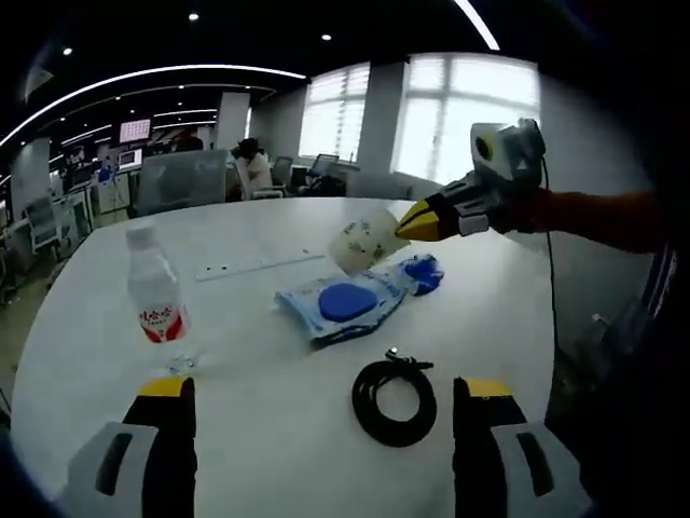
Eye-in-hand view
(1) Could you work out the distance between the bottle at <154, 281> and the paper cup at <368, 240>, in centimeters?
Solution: 23.3 cm.
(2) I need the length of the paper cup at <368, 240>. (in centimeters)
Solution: 8.9 cm.
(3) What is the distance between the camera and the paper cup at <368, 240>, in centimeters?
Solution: 26.8 cm.
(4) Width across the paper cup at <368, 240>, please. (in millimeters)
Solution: 58 mm.
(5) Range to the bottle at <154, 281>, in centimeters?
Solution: 15.7 cm.
